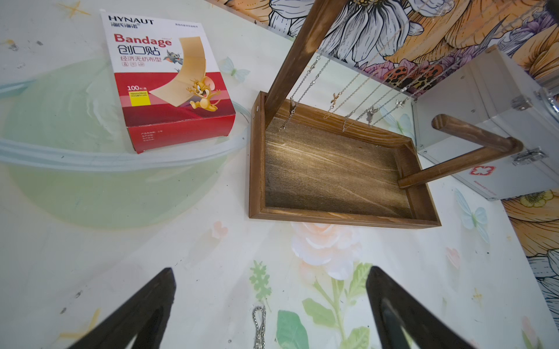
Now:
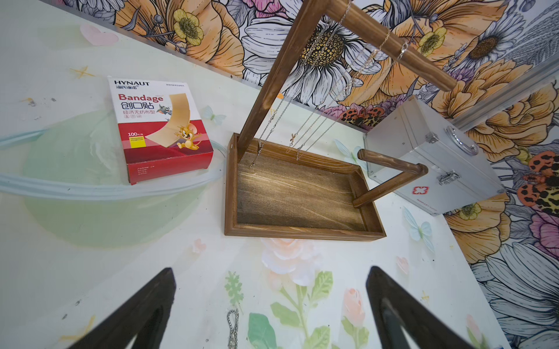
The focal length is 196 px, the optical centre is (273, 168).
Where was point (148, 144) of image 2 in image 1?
[153, 102]
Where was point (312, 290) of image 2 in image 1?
[350, 285]
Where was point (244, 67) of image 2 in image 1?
[272, 9]
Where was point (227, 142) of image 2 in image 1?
[251, 104]
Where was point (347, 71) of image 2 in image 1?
[405, 12]
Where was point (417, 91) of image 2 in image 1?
[495, 41]
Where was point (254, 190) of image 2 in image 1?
[283, 164]
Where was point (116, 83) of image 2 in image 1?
[111, 19]
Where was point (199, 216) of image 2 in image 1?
[219, 194]
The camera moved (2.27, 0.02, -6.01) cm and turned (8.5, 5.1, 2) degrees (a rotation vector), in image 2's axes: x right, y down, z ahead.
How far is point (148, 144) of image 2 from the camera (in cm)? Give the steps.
Same point in image 1: (153, 102)
Lens distortion: small
With the camera's turn undone = (153, 102) rotated by (-8.5, -5.1, -2) degrees = (131, 135)
Shift in x = 131 - 148 = -17 px
Pixels from centre = 131 - 273 = -142 px
Depth = (focal length * move right - pixels from centre * move ahead) / shift = (196 * 2.27 - (-142) * (-6.01)) / (-17) = (444.92 - 853.42) / (-17) = -408.5 / (-17) = 24.0 cm
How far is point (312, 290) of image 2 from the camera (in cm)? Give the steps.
Same point in image 1: (350, 285)
Lens distortion: small, but non-square pixels can throw off triangulation
Estimated depth ~ 29.2 cm
